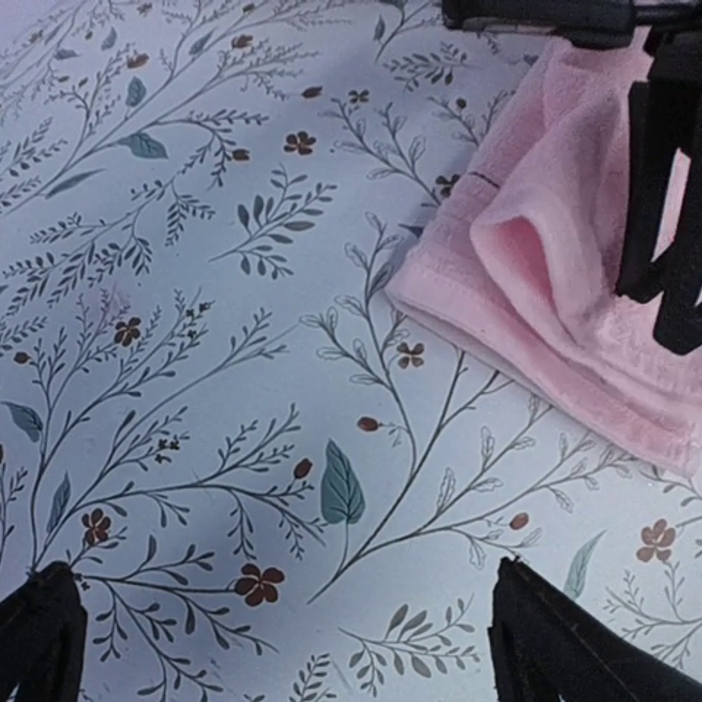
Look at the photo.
Checking alignment with the towel located at x=552, y=293: does the arm go left or right?
=> right
Where does the towel located at x=552, y=293 lie vertically with respect to the gripper's line of approach, according to the wrist camera?
=> up: 3.3 cm
Forward distance along the approach axis, fingertips to the towel located at x=552, y=293?
=> 9.4 cm
